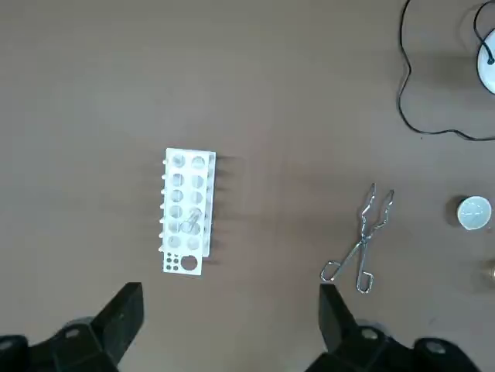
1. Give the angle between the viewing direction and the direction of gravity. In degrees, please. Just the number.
8
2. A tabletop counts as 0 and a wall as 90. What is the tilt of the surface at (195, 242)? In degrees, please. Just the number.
2
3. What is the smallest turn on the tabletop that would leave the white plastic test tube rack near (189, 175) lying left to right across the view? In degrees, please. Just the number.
85
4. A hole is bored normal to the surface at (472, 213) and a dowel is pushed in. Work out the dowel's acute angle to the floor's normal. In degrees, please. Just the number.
3
